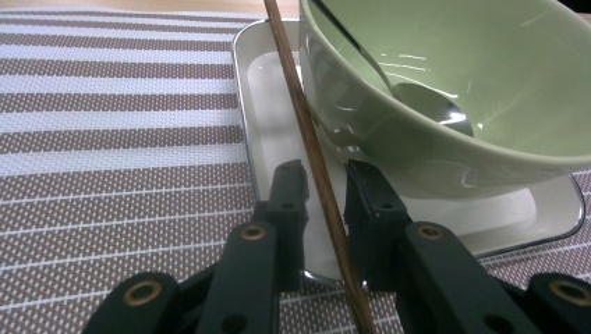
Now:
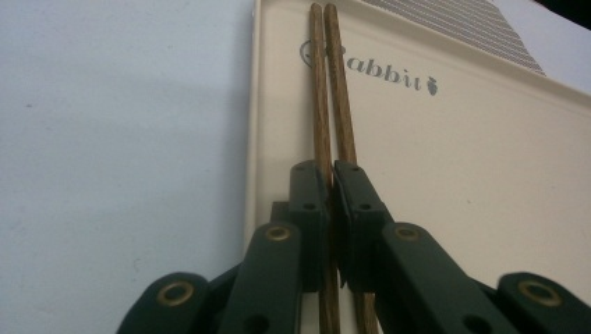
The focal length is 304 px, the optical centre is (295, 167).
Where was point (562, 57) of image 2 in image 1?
out of view
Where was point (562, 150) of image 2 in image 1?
out of view
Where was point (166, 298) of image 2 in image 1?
on the gripper
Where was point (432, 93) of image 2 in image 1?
out of view
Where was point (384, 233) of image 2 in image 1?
on the gripper
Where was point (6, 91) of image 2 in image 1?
out of view
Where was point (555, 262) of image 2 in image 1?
out of view
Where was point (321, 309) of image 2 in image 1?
on the gripper
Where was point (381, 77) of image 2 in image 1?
out of view
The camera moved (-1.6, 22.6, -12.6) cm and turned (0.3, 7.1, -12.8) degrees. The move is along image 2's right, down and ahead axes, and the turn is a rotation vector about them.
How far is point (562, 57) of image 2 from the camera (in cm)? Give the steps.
Match in image 1: out of view, so can't triangulate
Depth ≈ 36.8 cm
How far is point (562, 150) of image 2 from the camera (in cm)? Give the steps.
Match in image 1: out of view, so can't triangulate
Depth ≈ 23.4 cm
